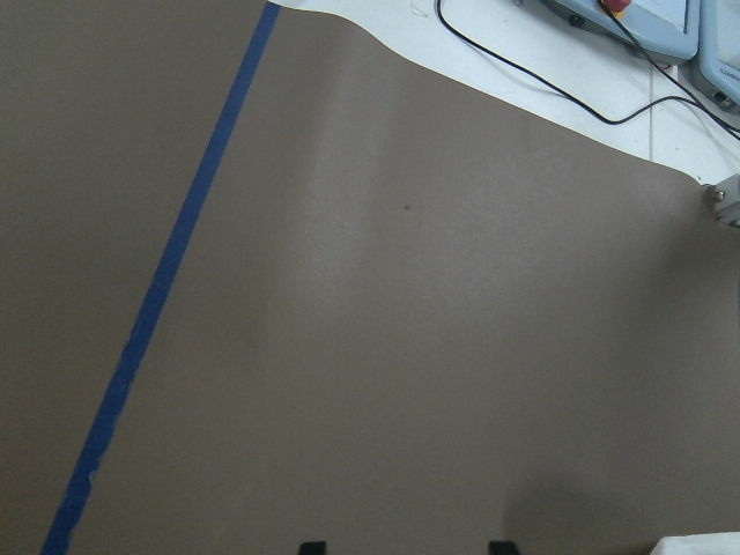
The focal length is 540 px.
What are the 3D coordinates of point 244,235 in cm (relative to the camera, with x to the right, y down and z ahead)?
(-7.1, -2.6, 30.4)

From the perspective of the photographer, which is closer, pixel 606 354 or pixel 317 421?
pixel 317 421

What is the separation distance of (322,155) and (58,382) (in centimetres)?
19.1

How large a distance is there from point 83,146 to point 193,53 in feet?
0.298

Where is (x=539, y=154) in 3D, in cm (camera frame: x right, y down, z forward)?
(12.4, -9.3, 39.4)

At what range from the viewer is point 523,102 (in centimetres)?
55.5

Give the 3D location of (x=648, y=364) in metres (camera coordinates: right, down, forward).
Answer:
(0.188, 0.057, 0.363)

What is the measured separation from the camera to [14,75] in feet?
0.959

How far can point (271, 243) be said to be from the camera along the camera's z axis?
308 millimetres

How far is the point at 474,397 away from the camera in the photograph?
0.316m

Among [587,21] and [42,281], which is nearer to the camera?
[42,281]

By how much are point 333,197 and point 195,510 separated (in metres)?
0.187

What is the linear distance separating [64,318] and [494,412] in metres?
0.236

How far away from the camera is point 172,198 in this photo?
0.978 ft

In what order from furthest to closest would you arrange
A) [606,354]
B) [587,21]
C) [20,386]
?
1. [587,21]
2. [606,354]
3. [20,386]

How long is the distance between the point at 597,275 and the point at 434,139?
0.484 ft

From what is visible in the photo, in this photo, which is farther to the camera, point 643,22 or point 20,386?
point 643,22

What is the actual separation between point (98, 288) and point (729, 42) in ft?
2.479

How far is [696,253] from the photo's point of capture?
411 mm

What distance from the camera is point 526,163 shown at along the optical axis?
38.7cm

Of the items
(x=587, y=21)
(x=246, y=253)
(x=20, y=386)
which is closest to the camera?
(x=20, y=386)

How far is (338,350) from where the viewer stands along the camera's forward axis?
29.9 centimetres

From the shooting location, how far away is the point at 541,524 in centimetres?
30.3
